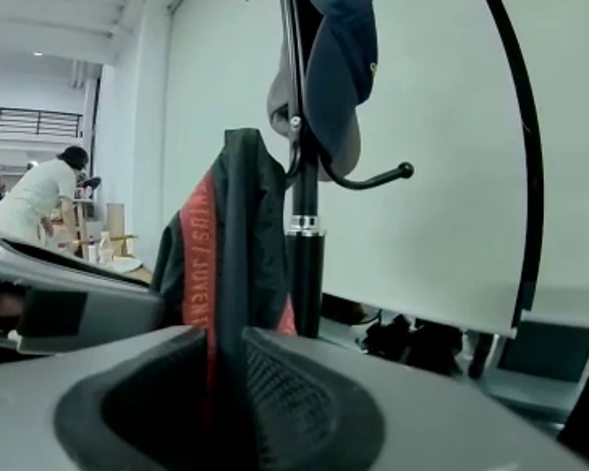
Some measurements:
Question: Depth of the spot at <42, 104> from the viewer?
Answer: about 3.761 metres

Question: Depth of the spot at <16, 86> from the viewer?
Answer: about 3.030 metres

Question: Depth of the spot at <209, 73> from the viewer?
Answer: about 1.039 metres

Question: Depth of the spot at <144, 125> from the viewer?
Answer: about 1.307 metres

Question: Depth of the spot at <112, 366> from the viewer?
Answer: about 0.056 metres

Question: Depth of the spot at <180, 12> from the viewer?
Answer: about 1.205 metres

